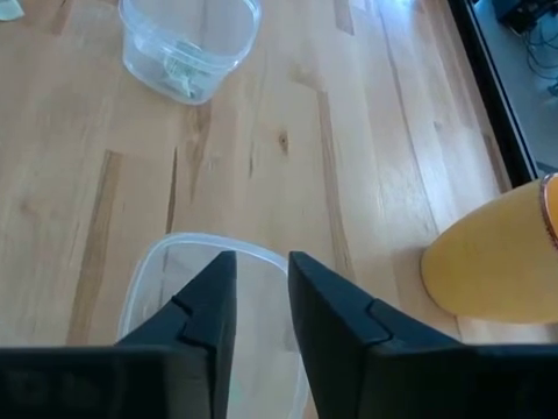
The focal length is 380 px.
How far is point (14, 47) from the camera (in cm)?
24.0
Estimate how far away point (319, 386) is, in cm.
8.4
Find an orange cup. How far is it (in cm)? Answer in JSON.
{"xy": [514, 267], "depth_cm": 22.0}
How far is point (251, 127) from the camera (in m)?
0.29
